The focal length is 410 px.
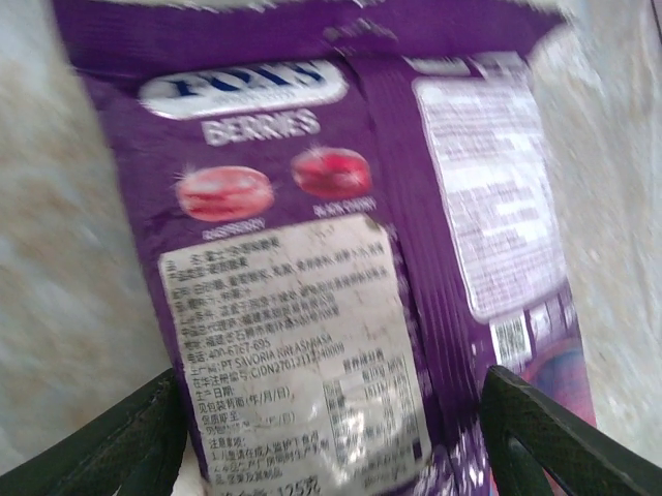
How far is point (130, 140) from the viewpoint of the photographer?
3.00 inches

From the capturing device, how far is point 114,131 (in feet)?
0.253

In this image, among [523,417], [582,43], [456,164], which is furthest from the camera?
[582,43]

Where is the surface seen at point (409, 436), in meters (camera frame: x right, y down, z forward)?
(0.017, 0.041, 0.088)

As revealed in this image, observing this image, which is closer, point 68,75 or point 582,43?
point 68,75

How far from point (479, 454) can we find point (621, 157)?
151 millimetres

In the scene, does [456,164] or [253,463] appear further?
[456,164]

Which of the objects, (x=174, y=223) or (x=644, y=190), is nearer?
(x=174, y=223)

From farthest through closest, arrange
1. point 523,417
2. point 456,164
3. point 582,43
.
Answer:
point 582,43 > point 456,164 > point 523,417

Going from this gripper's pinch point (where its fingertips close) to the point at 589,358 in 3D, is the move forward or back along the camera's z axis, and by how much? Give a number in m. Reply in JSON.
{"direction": "forward", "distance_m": 0.070}

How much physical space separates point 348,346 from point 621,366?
15.6cm

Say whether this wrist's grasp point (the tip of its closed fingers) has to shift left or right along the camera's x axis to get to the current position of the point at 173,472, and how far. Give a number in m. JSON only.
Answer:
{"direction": "left", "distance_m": 0.035}

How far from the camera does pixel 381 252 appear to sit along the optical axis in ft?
0.289

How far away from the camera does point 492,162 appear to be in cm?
10.7

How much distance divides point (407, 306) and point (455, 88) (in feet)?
0.196

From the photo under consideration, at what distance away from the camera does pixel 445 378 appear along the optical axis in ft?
0.304

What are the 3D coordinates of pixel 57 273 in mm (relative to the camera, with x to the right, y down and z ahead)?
(-60, 5, 88)

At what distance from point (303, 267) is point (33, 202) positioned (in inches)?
2.38

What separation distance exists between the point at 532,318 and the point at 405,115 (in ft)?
0.204

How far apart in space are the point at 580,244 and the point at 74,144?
6.97 inches

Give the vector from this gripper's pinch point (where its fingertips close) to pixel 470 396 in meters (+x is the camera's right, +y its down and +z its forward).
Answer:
(0.032, 0.002, 0.000)

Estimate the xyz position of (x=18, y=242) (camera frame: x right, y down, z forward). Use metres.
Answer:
(-0.066, -0.002, 0.085)

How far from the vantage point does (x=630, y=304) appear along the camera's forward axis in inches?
7.00

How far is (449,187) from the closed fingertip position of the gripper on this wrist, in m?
0.056

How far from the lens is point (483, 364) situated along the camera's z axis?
0.098 metres

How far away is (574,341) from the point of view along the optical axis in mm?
115

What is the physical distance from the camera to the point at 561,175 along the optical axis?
15.9cm
